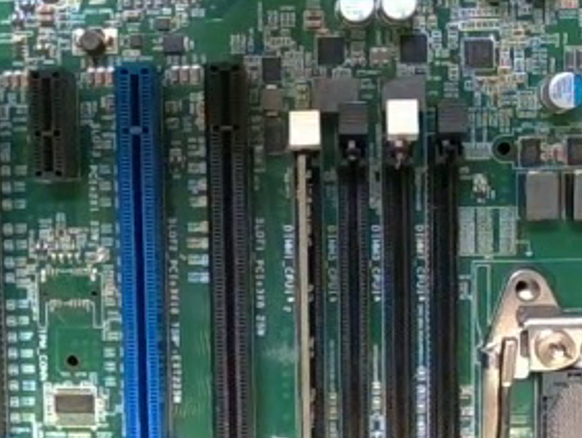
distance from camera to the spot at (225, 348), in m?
That's 0.191 m.

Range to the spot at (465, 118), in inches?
6.8 in from the camera.

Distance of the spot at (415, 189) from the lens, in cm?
Around 18.9 cm.

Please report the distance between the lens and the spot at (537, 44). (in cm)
That's 18.7 cm.

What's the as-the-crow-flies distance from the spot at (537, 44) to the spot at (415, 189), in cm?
Just about 4.3 cm.

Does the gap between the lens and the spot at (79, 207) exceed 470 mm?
No

